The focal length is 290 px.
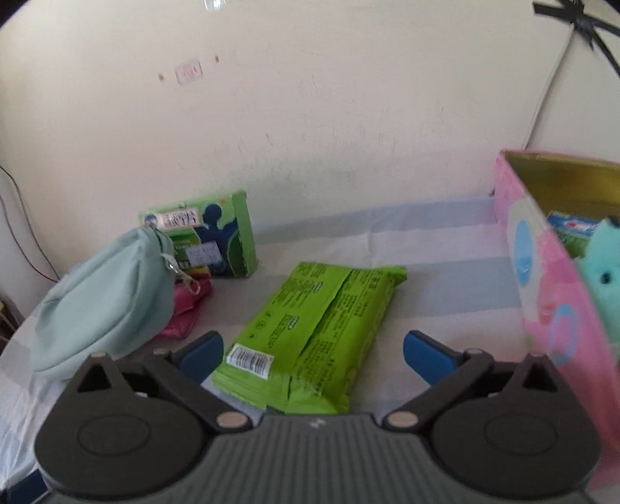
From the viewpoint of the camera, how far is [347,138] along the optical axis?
0.300 meters

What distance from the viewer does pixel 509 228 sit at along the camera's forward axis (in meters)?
0.211

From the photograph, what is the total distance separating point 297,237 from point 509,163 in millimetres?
252

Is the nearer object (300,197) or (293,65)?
(293,65)

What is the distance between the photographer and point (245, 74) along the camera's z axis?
10.29 inches

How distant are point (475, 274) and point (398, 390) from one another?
11.5cm

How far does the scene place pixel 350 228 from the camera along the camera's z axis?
299 millimetres

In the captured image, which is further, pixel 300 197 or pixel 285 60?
pixel 300 197

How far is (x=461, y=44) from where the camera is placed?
214 mm

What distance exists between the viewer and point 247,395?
0.490 ft

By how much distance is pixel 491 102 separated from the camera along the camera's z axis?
9.76 inches

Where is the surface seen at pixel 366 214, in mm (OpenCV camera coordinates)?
(55, -60, 320)

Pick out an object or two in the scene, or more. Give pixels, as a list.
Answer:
- teal plush toy (605, 271)
- blue-and-green carton (570, 229)

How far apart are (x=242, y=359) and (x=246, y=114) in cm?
26.5

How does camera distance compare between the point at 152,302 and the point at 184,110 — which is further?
the point at 184,110

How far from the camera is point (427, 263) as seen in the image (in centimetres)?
22.5

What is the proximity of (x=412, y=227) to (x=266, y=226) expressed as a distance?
0.176m

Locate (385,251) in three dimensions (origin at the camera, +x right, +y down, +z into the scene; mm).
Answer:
(60, -14, 252)
